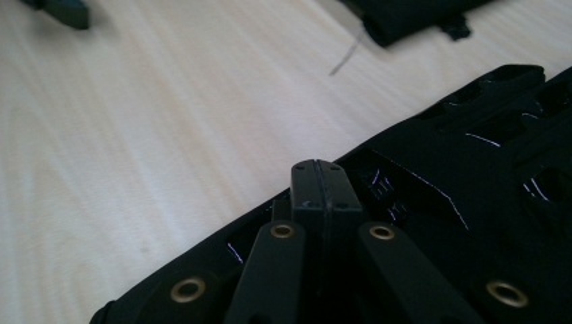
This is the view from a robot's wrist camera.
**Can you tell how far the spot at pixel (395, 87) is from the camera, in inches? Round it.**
It's roughly 5 in from the lens.

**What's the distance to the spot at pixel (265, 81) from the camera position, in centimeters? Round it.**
That's 14 cm.

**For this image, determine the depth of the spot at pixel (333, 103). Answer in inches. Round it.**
Roughly 5 in from the viewpoint.

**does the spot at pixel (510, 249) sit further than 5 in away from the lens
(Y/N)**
N

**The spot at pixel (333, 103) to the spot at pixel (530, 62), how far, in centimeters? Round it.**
Somewhere around 9 cm.

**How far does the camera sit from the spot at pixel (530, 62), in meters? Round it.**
The spot at pixel (530, 62) sits about 0.14 m away.

